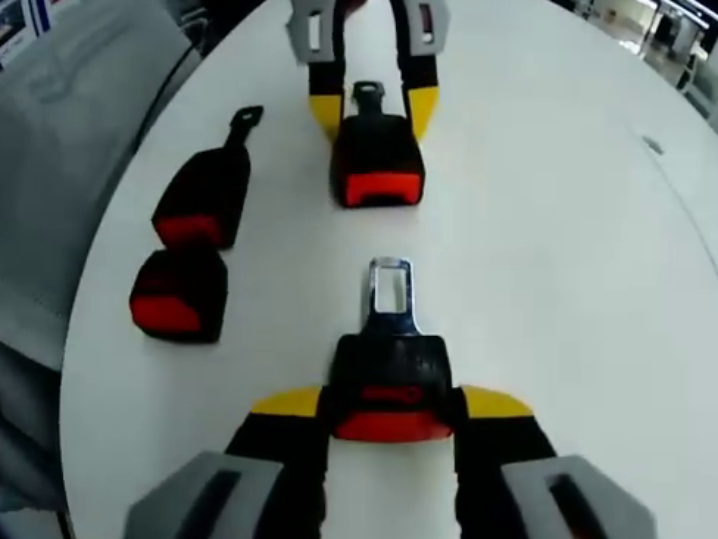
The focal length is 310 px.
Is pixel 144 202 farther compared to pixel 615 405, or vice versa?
pixel 144 202

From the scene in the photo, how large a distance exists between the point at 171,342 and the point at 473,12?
0.755m

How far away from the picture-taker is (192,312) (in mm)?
129

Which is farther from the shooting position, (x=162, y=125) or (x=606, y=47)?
(x=606, y=47)

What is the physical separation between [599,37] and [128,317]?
1.276m

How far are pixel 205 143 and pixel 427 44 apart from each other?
0.196m

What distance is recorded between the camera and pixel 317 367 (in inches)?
5.75

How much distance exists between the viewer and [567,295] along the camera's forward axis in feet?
0.524

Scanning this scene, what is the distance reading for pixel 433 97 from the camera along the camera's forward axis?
0.171 m

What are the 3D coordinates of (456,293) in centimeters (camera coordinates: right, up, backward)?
(5.3, -1.4, -16.3)

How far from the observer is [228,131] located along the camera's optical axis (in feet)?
0.782

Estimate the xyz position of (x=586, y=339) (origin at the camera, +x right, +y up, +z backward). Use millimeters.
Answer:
(133, -44, -145)

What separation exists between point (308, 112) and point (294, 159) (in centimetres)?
6.4

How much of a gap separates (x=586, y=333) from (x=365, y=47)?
38.9 centimetres

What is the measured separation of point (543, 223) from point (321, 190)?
154 mm

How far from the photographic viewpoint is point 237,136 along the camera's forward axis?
0.222 meters

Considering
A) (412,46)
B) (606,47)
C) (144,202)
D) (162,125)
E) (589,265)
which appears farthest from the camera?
(606,47)

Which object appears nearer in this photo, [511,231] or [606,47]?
[511,231]

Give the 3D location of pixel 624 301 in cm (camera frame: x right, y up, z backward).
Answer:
(18.0, -2.5, -15.5)

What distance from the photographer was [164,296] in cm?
12.5

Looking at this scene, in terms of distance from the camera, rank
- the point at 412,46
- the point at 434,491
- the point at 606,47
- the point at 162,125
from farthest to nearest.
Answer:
the point at 606,47 → the point at 162,125 → the point at 412,46 → the point at 434,491

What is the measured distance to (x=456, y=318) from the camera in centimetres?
15.6

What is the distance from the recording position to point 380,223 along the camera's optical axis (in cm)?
18.7
